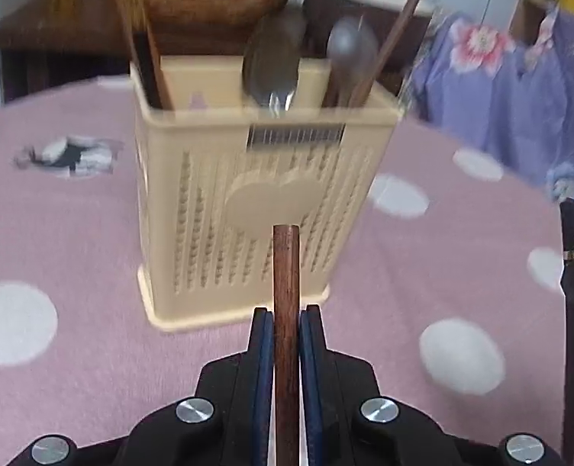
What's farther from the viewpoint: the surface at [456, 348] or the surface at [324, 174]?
the surface at [456, 348]
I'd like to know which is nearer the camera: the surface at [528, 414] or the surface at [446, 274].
the surface at [528, 414]
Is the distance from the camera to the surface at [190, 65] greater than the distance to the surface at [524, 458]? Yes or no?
yes
